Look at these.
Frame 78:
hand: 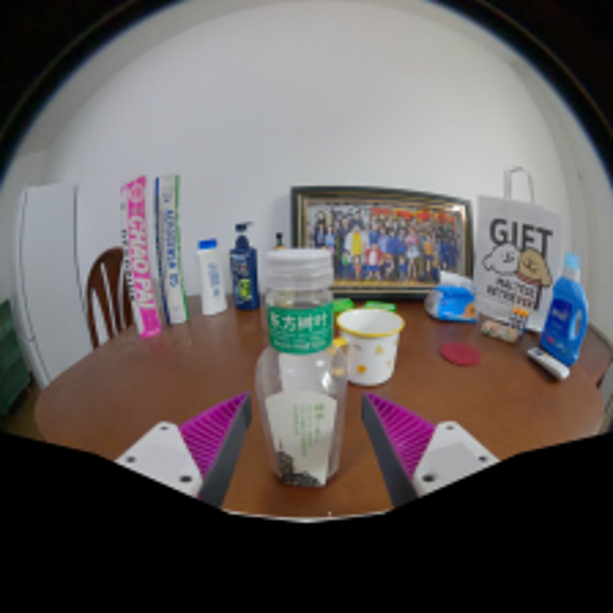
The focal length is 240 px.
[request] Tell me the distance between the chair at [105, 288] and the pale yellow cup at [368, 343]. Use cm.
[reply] around 94.9 cm
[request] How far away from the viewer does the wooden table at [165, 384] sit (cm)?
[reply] around 31.9 cm
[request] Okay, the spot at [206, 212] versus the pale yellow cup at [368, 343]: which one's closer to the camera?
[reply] the pale yellow cup at [368, 343]
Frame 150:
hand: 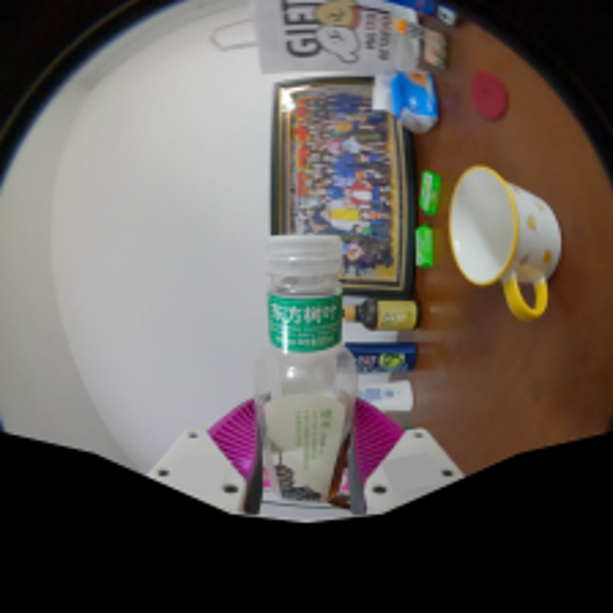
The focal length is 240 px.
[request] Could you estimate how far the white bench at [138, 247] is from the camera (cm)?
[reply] around 65.6 cm
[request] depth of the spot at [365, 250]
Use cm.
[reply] around 53.1 cm
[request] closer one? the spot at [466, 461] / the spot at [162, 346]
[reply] the spot at [466, 461]
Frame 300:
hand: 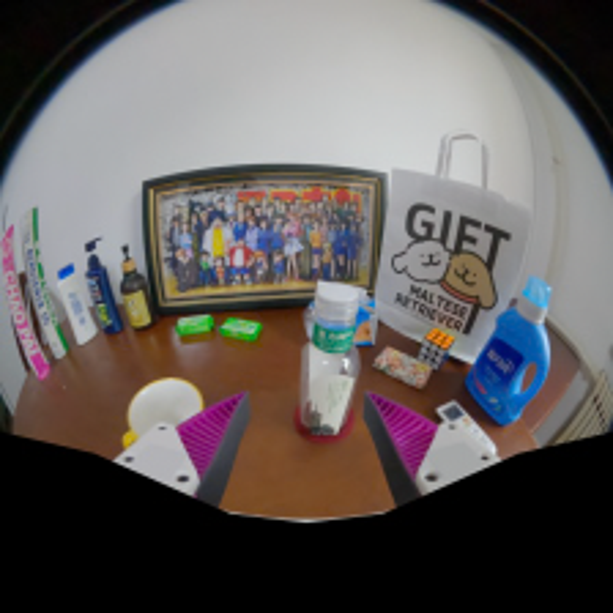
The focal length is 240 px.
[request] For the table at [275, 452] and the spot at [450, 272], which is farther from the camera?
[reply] the spot at [450, 272]
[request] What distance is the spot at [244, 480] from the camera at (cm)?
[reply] around 22.5 cm
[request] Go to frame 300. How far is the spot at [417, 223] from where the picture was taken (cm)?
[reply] around 41.0 cm
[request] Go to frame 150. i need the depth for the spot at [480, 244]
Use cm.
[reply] around 17.7 cm
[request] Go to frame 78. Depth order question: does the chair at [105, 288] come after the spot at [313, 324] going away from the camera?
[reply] yes
